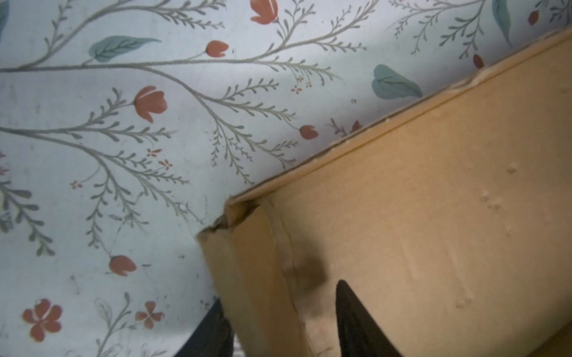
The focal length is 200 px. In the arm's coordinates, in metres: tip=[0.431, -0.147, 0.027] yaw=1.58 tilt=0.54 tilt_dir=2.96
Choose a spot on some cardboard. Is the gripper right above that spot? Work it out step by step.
Cardboard: pixel (427, 212)
Spot straight below the gripper: (282, 285)
Gap right in the image ~ 0.084 m
Gap up in the image ~ 0.034 m
Image right, in the arm's axes = (cos(yaw), sin(yaw)) = (cos(1.58), sin(1.58)) = (-0.009, 1.000)
Image up, in the arm's axes = (-sin(yaw), cos(yaw)) = (-1.000, -0.009)
Move = gap right * image right + gap up * image up = 0.084 * (-0.009, 1.000) + 0.034 * (-1.000, -0.009) = (-0.035, 0.084) m
New position = tip + move = (0.431, -0.147) + (-0.035, 0.084) = (0.396, -0.063) m
Length of the move = sqrt((-0.035)**2 + 0.084**2) = 0.091 m
Lined up (within 0.02 m)? 0.091 >= 0.02, so no
